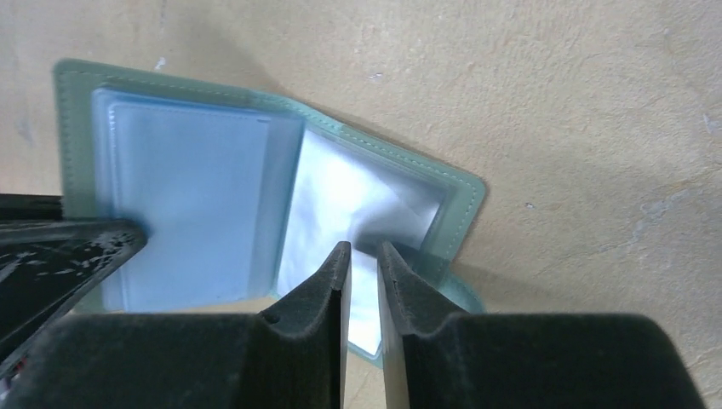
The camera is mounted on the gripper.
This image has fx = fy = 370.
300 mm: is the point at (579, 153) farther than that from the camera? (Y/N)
N

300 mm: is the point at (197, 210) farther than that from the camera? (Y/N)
N

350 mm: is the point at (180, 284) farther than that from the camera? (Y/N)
N

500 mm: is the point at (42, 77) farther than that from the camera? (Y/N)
N

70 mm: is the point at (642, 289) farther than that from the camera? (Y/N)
Y

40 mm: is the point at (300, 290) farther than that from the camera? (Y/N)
Y

